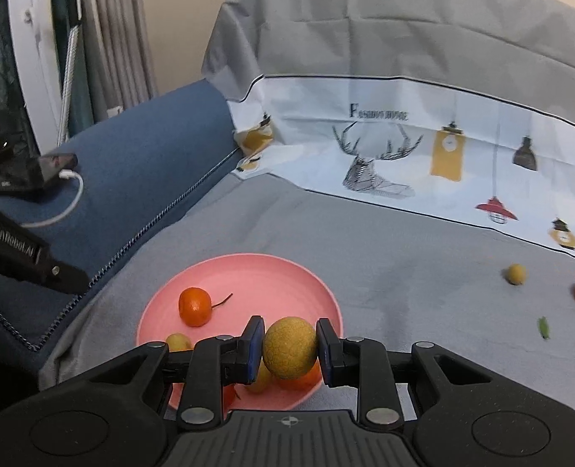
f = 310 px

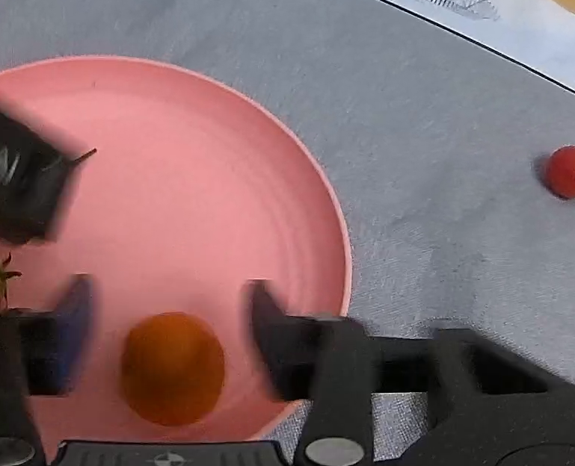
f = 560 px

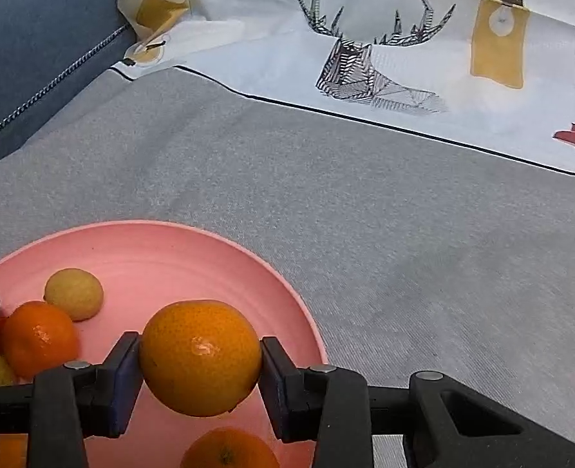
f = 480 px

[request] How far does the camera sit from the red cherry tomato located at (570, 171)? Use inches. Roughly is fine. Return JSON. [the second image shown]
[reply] {"answer_in": 12}
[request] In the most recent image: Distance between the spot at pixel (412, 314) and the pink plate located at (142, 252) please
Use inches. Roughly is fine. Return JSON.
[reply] {"answer_in": 6}
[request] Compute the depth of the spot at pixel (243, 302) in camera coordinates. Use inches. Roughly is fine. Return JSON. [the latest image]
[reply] {"answer_in": 10}
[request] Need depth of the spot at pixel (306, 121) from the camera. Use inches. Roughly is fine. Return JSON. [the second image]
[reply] {"answer_in": 12}
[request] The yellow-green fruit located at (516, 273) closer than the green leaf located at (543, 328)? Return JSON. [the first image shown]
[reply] {"answer": false}
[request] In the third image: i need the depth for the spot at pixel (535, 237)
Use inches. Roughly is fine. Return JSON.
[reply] {"answer_in": 12}
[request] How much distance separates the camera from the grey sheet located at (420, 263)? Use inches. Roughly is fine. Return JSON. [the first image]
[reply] {"answer_in": 15}
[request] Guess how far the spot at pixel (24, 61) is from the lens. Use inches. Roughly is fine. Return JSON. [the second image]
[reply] {"answer_in": 10}
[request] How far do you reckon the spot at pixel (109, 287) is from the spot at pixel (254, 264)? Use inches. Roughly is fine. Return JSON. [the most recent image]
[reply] {"answer_in": 3}
